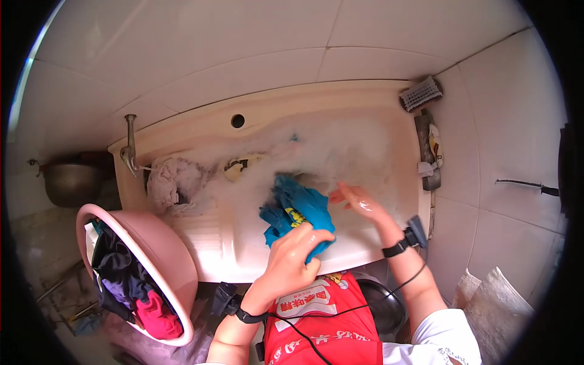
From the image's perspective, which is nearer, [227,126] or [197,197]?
[227,126]

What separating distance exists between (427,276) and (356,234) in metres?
0.276

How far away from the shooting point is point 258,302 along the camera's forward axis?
0.779 ft

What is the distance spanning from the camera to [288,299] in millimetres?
501

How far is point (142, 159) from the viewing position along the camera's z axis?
0.510 m

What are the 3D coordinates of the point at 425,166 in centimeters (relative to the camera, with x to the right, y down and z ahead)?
(35.6, -1.2, 39.6)

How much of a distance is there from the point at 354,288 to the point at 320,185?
36.9 cm

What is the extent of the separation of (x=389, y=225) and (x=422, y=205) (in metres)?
0.227

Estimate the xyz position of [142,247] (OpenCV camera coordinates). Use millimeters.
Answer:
(-291, 151, 261)

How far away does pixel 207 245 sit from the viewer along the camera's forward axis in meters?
0.486

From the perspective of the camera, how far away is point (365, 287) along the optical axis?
2.642 feet

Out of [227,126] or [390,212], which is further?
[390,212]

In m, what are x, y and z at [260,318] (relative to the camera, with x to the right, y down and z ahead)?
(-0.050, 0.250, 0.242)

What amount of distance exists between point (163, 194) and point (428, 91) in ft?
2.575

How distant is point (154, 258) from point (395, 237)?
1.598 feet

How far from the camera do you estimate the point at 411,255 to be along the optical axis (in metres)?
0.285

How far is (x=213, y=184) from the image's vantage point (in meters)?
0.540

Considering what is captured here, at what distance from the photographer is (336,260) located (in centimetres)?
46.7

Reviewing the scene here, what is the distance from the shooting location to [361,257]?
0.458 m

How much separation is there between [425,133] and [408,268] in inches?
13.38
